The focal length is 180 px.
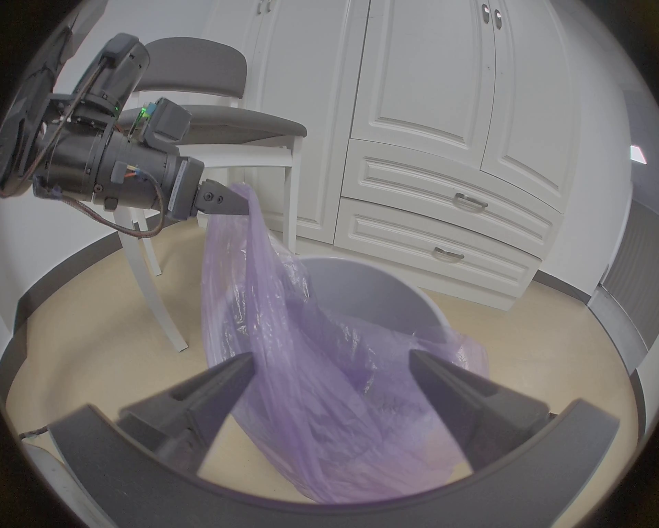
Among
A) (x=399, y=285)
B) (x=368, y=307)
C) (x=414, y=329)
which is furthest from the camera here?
(x=368, y=307)

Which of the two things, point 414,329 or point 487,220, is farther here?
point 487,220

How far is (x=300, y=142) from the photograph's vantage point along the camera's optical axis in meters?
0.34

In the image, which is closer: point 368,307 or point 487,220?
point 368,307

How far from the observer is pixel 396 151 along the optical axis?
17.36 inches

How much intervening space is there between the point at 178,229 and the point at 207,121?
3.074ft

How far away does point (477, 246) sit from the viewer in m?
0.48

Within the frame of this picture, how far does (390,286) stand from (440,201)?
406 mm

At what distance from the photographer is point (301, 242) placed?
2.299 ft

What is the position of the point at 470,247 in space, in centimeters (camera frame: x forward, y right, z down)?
(49.5, 47.0, -5.6)

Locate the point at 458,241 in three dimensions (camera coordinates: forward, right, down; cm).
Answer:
(50.1, 42.3, -7.6)

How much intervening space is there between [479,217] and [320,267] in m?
0.53

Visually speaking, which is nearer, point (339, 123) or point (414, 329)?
point (414, 329)

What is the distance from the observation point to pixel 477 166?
1.250 feet

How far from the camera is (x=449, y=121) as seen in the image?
13.89 inches

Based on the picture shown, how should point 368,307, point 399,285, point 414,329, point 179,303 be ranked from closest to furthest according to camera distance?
point 414,329 → point 399,285 → point 368,307 → point 179,303

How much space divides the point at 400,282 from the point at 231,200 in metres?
0.21

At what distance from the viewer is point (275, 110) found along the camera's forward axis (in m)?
0.47

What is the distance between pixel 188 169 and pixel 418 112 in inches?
22.43

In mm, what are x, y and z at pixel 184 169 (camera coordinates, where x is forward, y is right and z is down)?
(98, -106, -70)

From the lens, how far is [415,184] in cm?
46.7

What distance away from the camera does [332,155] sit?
0.50 m

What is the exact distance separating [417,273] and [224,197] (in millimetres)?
636
